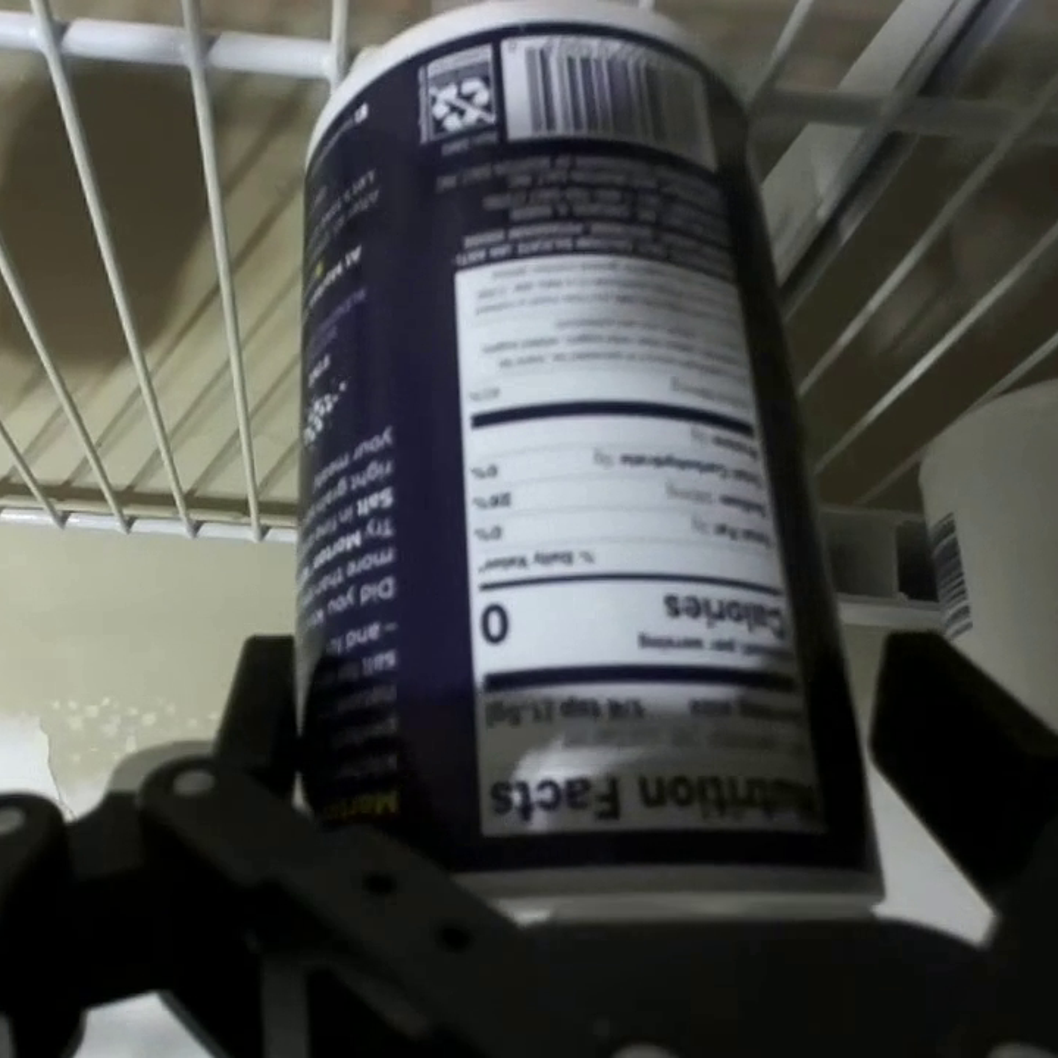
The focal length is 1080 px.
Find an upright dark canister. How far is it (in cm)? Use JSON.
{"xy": [547, 470], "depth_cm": 13.1}
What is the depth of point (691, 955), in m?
0.087
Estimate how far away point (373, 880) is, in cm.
9.0
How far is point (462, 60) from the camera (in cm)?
15.2
